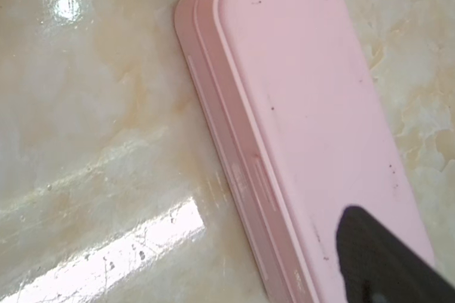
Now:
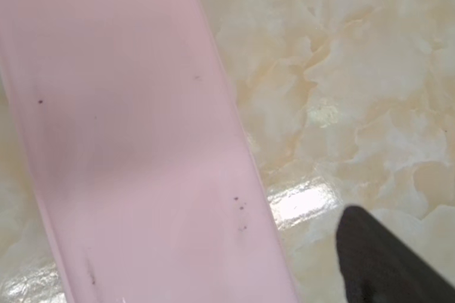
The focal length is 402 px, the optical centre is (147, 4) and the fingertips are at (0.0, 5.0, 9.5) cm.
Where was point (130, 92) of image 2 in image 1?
[325, 95]
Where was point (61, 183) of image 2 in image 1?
[292, 169]
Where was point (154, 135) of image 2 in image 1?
[342, 126]
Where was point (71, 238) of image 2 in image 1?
[299, 209]
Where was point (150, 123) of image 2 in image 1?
[339, 117]
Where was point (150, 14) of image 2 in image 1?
[330, 36]
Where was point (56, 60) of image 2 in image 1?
[279, 75]
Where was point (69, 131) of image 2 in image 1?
[292, 129]
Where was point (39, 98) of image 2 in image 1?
[271, 106]
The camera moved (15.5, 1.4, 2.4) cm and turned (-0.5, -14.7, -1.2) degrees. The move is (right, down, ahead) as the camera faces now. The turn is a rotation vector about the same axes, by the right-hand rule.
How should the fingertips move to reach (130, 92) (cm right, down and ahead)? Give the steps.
Same point in image 1: (325, 95)
Lens distortion: small
With the camera's turn undone = (325, 95) rotated by (0.5, 14.7, 1.2) degrees = (465, 112)
Shift in x = 465 - 130 = 335 px
Pixels from centre = 465 - 147 = 318 px
Depth = (focal length * move right - pixels from centre * move ahead) / shift = (402 * 15.5 - 318 * 2.4) / 335 = (6231 - 763.2) / 335 = 5467.8 / 335 = 16.3 cm
Right of the camera ~ -0.7 cm
Down from the camera ~ 3.3 cm
Offset = (right, down, depth) - fingertips = (-0.7, 3.3, 16.3) - (0.0, 5.0, 9.5) = (-0.7, -1.7, 6.8) cm
Between the fingers? no
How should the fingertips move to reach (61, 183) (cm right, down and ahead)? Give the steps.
Same point in image 1: (292, 169)
Lens distortion: small
With the camera's turn undone = (292, 169) rotated by (0.5, 14.7, 1.2) degrees = (419, 192)
Shift in x = 419 - 61 = 358 px
Pixels from centre = 419 - 147 = 272 px
Depth = (focal length * move right - pixels from centre * move ahead) / shift = (402 * 15.5 - 272 * 2.4) / 358 = (6231 - 652.8) / 358 = 5578.2 / 358 = 15.6 cm
Right of the camera ~ -3.3 cm
Down from the camera ~ 6.5 cm
Offset = (right, down, depth) - fingertips = (-3.3, 6.5, 15.6) - (0.0, 5.0, 9.5) = (-3.3, 1.5, 6.1) cm
Between the fingers? no
